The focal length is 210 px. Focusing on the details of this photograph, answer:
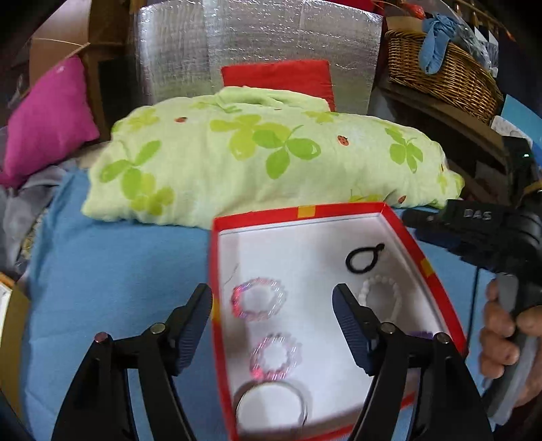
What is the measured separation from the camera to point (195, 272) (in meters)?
0.241

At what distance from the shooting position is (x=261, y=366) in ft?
0.539

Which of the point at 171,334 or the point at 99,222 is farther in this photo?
the point at 99,222

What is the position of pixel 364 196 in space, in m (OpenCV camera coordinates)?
(0.144, -0.056, 0.295)

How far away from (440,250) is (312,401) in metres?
0.314

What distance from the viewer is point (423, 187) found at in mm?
302

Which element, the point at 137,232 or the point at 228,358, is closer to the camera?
the point at 228,358

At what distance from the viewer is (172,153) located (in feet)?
0.788

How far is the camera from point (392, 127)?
0.315m

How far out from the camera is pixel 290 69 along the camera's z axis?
0.583 m

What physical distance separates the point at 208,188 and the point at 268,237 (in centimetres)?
10.1

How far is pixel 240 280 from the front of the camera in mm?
231

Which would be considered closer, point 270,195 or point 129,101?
point 270,195

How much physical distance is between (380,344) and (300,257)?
0.614ft

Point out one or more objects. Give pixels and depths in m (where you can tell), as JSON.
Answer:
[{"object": "bed", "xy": [111, 271], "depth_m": 0.229}, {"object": "woven wicker basket", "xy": [442, 73]}, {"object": "red cushion", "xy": [280, 76], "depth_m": 0.592}, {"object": "silver quilted foil sheet", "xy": [257, 37]}, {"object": "clear bangle", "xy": [271, 403]}, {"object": "white beaded bracelet", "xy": [379, 288]}]

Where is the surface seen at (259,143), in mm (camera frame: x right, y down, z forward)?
(-14, -115, 251)

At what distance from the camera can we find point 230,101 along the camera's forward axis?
48.8 centimetres

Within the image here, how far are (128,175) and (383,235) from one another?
1.258 ft
